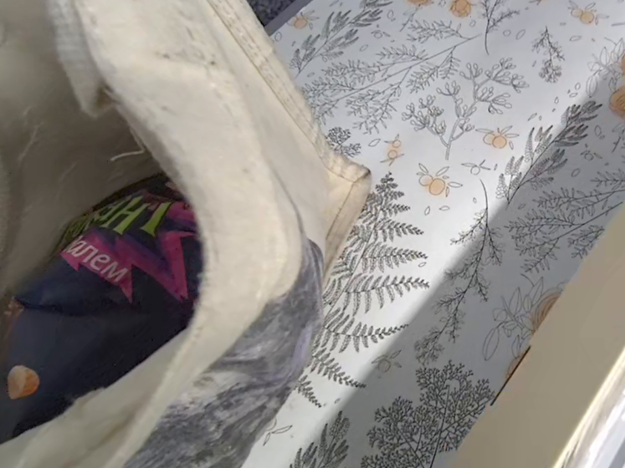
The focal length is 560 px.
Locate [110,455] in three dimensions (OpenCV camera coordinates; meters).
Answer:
(-0.034, 0.038, 0.120)

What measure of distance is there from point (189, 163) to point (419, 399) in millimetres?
258

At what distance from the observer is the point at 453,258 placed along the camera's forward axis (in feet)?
1.228

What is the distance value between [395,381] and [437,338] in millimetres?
36

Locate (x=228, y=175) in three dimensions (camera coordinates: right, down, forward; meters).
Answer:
(-0.015, -0.011, 0.132)

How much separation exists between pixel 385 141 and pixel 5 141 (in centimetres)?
21.7

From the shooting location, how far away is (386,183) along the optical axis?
16.36 inches

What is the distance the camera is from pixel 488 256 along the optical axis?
367mm

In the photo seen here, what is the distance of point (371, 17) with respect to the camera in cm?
49.1

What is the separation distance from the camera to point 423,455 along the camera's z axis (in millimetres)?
326

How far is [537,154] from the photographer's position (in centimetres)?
39.0

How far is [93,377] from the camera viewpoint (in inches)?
11.07

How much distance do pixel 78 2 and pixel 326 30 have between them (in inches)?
14.85

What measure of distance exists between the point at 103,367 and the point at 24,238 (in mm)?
124

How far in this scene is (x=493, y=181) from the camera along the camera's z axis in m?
0.391

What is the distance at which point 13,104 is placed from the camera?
33.2cm

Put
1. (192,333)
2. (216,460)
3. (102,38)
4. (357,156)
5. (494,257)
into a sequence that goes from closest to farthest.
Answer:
(192,333) < (102,38) < (216,460) < (494,257) < (357,156)

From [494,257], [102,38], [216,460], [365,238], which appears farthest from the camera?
[365,238]

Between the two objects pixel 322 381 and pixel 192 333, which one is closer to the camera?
pixel 192 333

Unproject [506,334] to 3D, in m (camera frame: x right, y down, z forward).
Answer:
(0.121, 0.060, 0.340)

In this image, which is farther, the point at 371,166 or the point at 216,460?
the point at 371,166

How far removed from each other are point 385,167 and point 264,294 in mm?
302

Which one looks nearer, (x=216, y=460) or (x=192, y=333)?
(x=192, y=333)
